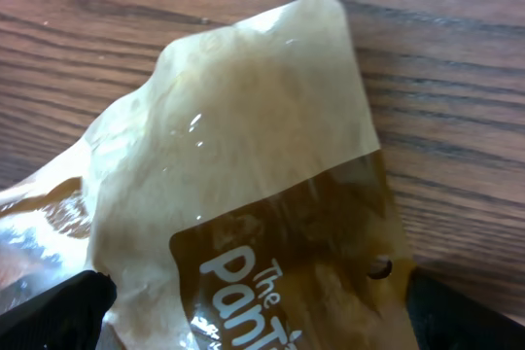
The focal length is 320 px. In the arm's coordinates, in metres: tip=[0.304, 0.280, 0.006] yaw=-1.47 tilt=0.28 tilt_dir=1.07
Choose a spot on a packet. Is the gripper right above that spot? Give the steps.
Packet: pixel (234, 204)
Where the gripper would land: (258, 289)
Offset right in the picture ≈ -0.009 m
Offset up in the picture ≈ 0.025 m
Picture right, in the arm's axes = (cos(yaw), sin(yaw)) = (cos(-1.47), sin(-1.47)) = (0.101, -0.995)
Picture up, in the arm's axes = (-sin(yaw), cos(yaw)) = (0.995, 0.101)
Move = offset right × picture right + offset up × picture up = -0.009 × (0.101, -0.995) + 0.025 × (0.995, 0.101) = (0.024, 0.011) m
Target = tip + move = (0.304, 0.280) + (0.024, 0.011) = (0.328, 0.291) m
Distance to move = √(0.024² + 0.011²) = 0.026 m
Lined up (within 0.02 m)? 0.026 ≥ 0.02, so no
